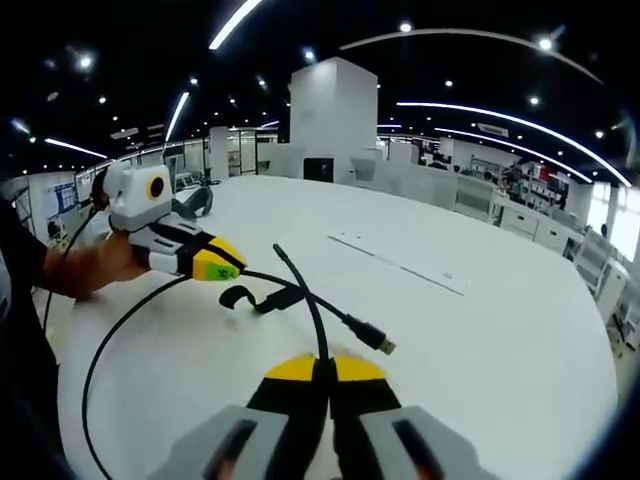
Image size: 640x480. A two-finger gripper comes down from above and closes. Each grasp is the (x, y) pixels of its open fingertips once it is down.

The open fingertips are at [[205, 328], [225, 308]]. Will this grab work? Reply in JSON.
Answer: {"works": false, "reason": "finger_hits_object"}

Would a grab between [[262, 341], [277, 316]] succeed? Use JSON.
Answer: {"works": false, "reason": "misses"}

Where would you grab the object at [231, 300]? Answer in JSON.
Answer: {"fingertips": [[207, 311], [273, 306]]}

